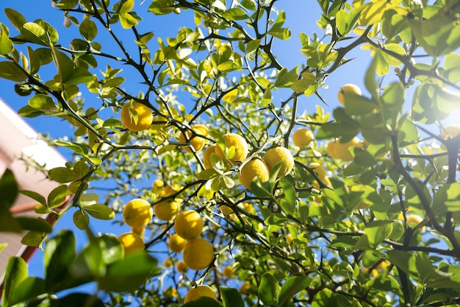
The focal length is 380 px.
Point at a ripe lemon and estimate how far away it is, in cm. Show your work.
Pixel: (198, 253)
Edges: (196, 270), (200, 238)
Size in the image = √((200 − 196)² + (270 − 238)²) = 32 px
Actual size ≈ 4.6 cm
Depth = focal length × actual size / size in the image = 380 × 4.6 / 32 = 54.6 cm
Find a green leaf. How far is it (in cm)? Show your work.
Pixel: (59, 260)
Edges: (52, 291), (65, 230)
Size in the image = √((65 − 52)² + (291 − 230)²) = 62 px
Actual size ≈ 4.0 cm
Depth = focal length × actual size / size in the image = 380 × 4.0 / 62 = 24.5 cm
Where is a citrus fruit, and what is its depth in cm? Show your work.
Pixel: (136, 116)
Edges: (120, 112), (151, 121)
Size in the image = √((151 − 120)² + (121 − 112)²) = 32 px
Actual size ≈ 4.3 cm
Depth = focal length × actual size / size in the image = 380 × 4.3 / 32 = 51.1 cm
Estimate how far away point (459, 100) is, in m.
0.312
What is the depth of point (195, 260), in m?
0.524
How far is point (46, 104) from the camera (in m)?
0.410
